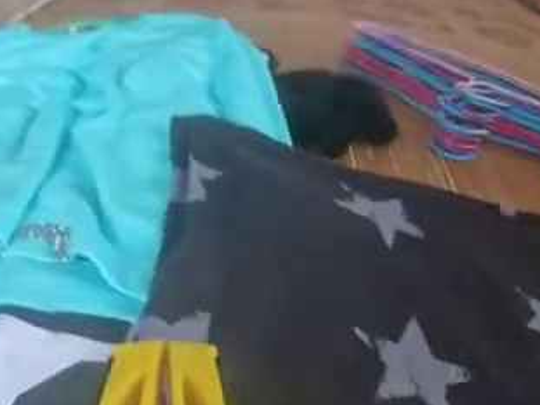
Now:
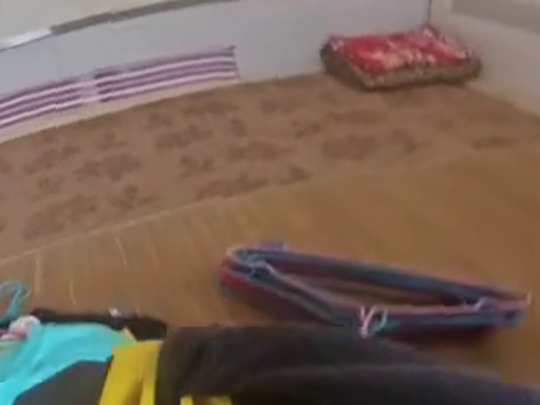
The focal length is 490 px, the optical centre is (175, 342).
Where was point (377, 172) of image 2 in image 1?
[523, 57]
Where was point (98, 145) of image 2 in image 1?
out of view
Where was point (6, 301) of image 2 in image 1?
hidden
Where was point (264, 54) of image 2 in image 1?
out of view
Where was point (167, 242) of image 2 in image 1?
[300, 32]
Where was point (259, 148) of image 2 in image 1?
[414, 8]
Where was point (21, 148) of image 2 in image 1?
out of view
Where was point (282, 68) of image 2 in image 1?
out of view
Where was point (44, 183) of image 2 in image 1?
out of view
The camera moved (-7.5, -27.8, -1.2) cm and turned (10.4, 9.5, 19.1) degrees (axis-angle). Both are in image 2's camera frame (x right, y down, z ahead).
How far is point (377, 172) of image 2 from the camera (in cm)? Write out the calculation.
In image 1: (523, 57)
Lens distortion: too large to triangulate
Estimated depth: about 109.9 cm
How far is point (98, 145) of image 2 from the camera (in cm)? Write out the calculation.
In image 1: out of view, so can't triangulate
Estimated depth: about 149.8 cm
